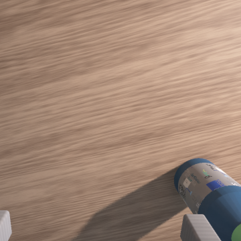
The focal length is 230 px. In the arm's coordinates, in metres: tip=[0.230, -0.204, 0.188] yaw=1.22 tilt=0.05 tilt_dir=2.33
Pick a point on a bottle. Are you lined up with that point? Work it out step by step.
Bottle: pixel (227, 209)
Where the gripper would land: (94, 131)
Gap right in the picture ≈ 0.114 m
Gap up in the picture ≈ -0.043 m
Picture right, in the arm's axes = (cos(yaw), sin(yaw)) = (cos(1.22), sin(1.22)) = (0.344, 0.939)
Picture up, in the arm's axes = (-sin(yaw), cos(yaw)) = (-0.939, 0.344)
Move = gap right * picture right + gap up * picture up = 0.114 * (0.344, 0.939) + (-0.043) * (-0.939, 0.344) = (0.080, 0.092) m
New position = tip + move = (0.230, -0.204) + (0.080, 0.092) = (0.310, -0.112) m
Distance to move = sqrt(0.080^2 + 0.092^2) = 0.122 m
Lined up (within 0.02 m)? 0.122 >= 0.02, so no
